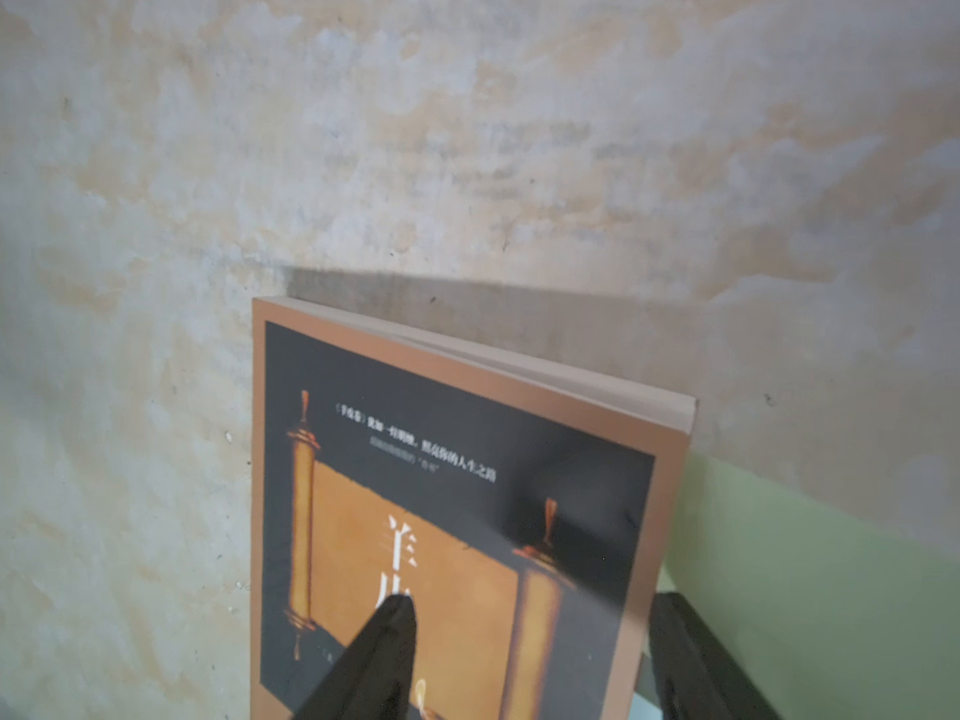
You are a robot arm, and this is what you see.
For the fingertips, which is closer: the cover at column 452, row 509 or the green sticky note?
cover
